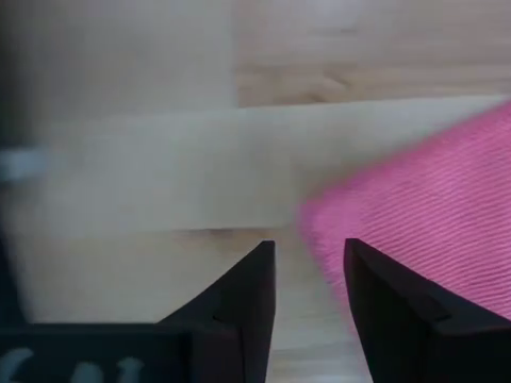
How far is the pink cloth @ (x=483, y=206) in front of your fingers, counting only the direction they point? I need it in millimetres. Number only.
18
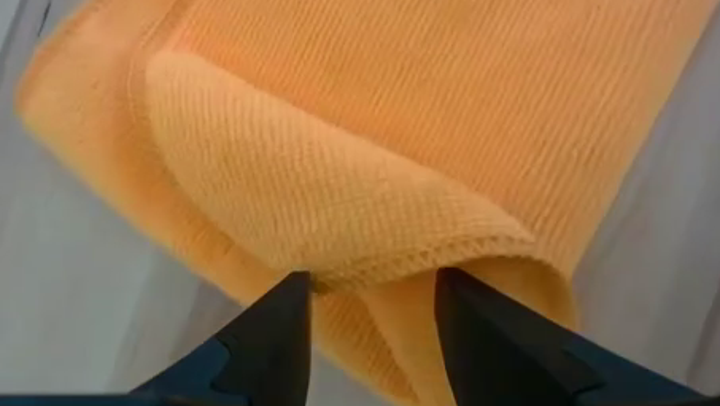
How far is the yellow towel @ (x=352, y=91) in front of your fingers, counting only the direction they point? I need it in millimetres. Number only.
50
